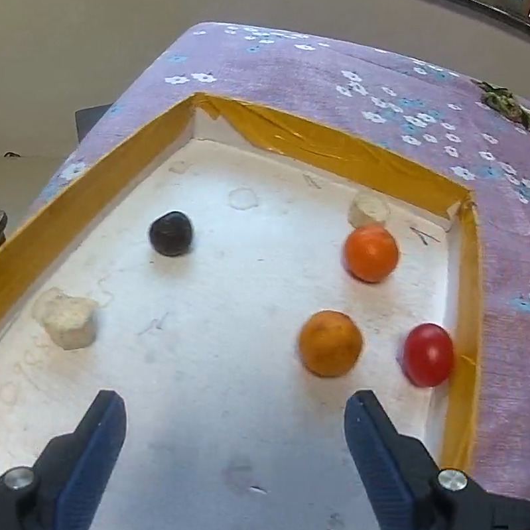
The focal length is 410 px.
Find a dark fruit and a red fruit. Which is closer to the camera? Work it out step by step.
Dark fruit: at (171, 233), depth ≈ 22.8 cm
Red fruit: at (429, 347), depth ≈ 18.8 cm
Compare the depths: 18.8 < 22.8
Closer: red fruit
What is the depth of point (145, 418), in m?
0.177
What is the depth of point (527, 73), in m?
0.977
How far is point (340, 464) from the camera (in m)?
0.172
